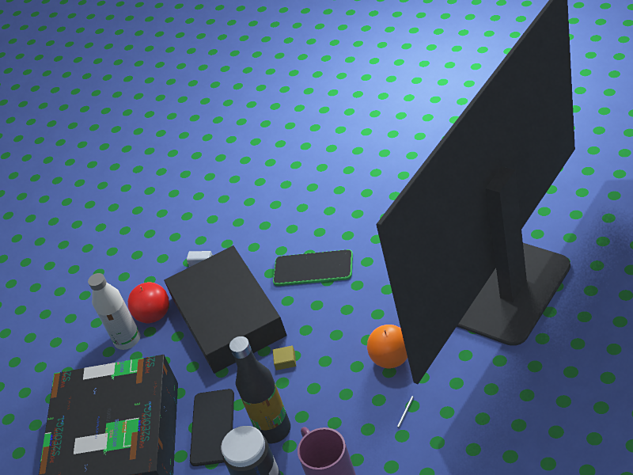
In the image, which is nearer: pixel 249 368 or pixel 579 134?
pixel 249 368

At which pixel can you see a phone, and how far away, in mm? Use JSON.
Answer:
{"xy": [313, 267], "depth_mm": 2076}

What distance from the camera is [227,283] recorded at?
2.029m

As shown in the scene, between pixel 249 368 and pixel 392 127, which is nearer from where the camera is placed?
pixel 249 368

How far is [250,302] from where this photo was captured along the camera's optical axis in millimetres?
1984

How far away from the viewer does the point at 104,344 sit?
2.061 metres

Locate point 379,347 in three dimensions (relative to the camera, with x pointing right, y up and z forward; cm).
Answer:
(10.6, -18.6, 184.2)

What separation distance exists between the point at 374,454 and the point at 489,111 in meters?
0.578

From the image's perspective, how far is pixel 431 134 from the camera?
2285 millimetres

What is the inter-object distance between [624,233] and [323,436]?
689mm

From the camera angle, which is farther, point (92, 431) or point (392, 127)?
point (392, 127)

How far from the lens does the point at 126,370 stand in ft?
6.198

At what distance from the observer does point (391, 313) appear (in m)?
1.970

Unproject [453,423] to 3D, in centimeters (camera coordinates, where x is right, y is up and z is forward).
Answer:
(22.4, -30.3, 178.1)

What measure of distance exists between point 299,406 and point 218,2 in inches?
51.63

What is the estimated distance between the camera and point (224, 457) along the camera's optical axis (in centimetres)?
167.8

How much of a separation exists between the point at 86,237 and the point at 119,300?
351 mm

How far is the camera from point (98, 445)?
179.0 centimetres
